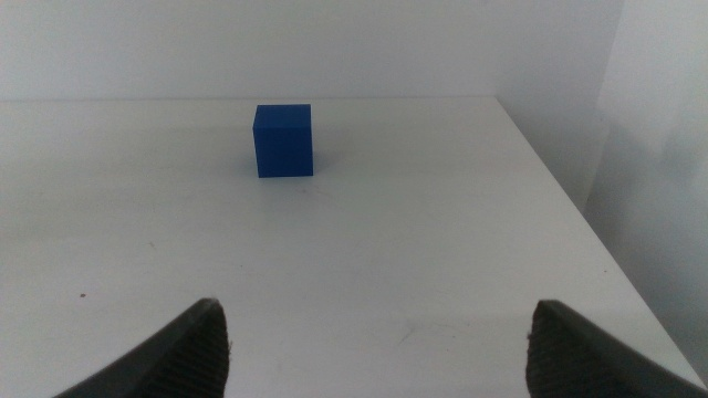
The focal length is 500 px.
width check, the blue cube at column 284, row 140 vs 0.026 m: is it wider Yes
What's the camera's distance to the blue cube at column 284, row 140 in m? Roughly 0.449 m
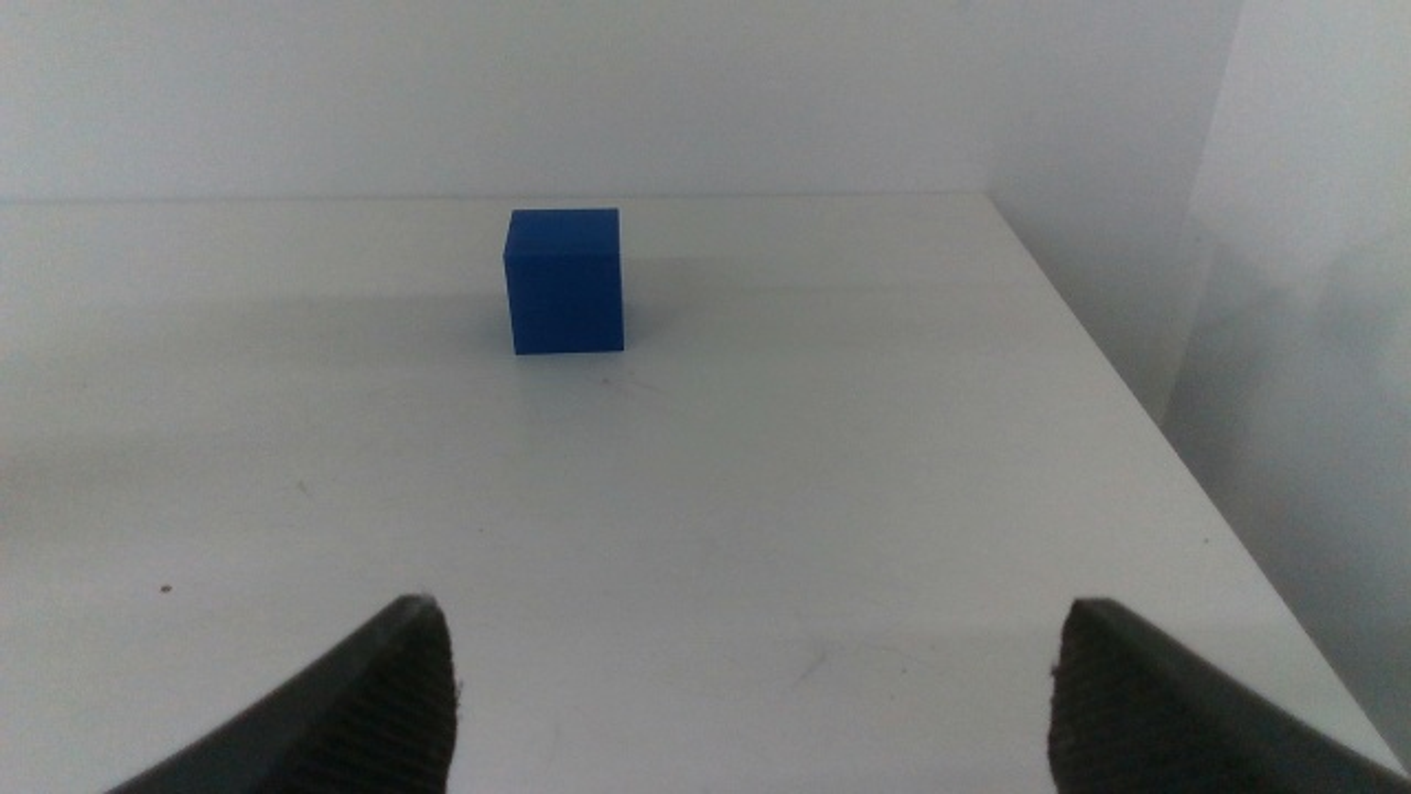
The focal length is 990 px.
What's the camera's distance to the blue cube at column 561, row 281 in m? Roughly 0.449 m
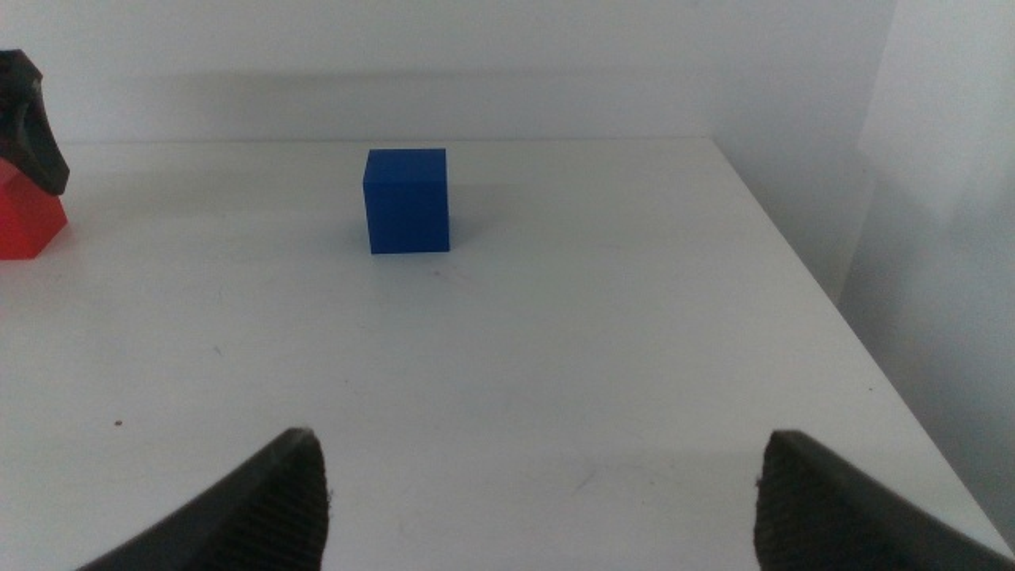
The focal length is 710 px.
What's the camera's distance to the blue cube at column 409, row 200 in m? Roughly 0.449 m
